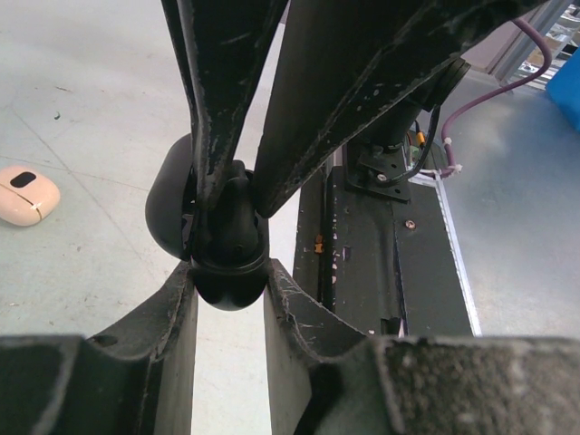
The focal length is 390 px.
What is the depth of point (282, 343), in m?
0.091
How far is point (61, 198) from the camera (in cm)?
32.1
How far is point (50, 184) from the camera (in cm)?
30.3
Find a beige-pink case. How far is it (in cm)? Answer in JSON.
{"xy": [18, 194], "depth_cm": 28.6}
